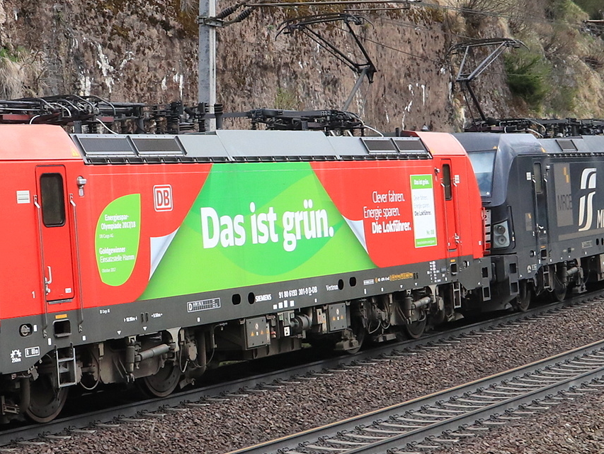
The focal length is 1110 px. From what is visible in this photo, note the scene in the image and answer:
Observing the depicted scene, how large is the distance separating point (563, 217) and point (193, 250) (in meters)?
11.7

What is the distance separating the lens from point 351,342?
62.6ft

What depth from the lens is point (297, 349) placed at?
1849cm

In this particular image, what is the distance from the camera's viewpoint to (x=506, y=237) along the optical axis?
73.5 ft

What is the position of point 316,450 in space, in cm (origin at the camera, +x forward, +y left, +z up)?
(1254, -16, -253)

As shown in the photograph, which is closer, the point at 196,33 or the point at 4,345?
the point at 4,345

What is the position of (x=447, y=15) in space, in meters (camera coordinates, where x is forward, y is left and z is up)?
(40.32, -5.29, 7.68)

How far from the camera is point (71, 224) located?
514 inches

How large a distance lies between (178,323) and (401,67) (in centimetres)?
2335

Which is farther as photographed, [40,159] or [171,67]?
[171,67]

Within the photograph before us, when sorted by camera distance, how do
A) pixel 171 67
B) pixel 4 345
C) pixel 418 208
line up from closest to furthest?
pixel 4 345 → pixel 418 208 → pixel 171 67

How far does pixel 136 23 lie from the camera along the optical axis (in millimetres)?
24936

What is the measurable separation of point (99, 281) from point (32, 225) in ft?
4.32

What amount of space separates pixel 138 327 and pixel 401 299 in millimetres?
7327

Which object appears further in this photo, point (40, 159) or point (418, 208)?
point (418, 208)

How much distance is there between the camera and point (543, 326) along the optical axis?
21.5 metres

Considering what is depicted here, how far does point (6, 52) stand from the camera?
20790 millimetres

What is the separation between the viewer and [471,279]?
2164cm

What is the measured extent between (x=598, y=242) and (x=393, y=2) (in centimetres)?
1051

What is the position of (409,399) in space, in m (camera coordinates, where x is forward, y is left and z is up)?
(15.24, -1.48, -2.38)

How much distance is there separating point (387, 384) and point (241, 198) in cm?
347

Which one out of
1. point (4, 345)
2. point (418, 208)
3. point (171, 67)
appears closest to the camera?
point (4, 345)

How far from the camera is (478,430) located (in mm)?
13448
